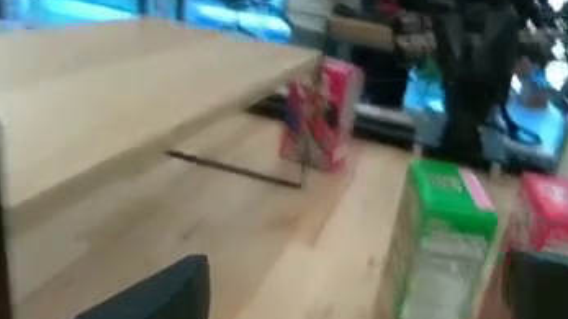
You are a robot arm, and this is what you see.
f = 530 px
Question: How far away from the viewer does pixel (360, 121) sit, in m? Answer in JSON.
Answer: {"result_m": 0.793}

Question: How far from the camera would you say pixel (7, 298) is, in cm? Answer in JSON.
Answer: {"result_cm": 18.3}

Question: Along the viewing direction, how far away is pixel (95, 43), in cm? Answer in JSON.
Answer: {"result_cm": 41.2}

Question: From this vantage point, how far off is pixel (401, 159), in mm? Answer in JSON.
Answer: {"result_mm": 717}

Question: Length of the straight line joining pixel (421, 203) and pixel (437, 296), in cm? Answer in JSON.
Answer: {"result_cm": 5.9}

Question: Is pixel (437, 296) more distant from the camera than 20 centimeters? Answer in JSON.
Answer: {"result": true}

